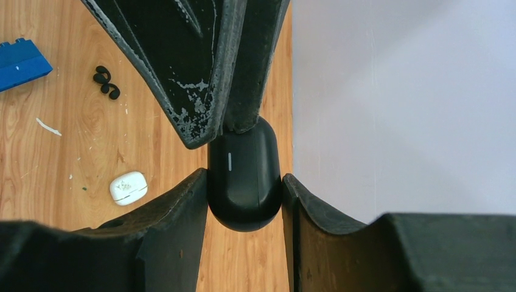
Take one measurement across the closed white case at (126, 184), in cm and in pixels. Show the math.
True size ≈ 4.5 cm
Edge pixels: (122, 174), (134, 201)
Size in the image = √((134 − 122)² + (201 − 174)²) = 30 px
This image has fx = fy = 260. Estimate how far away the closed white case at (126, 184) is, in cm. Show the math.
Distance from the camera = focal length × true size ÷ size in the image = 260 × 4.5 ÷ 30 = 39.0 cm
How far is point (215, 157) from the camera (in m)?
0.137
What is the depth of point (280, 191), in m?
0.134
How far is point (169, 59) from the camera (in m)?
0.083
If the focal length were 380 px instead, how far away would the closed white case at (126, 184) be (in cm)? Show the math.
Distance from the camera = focal length × true size ÷ size in the image = 380 × 4.5 ÷ 30 = 57.0 cm
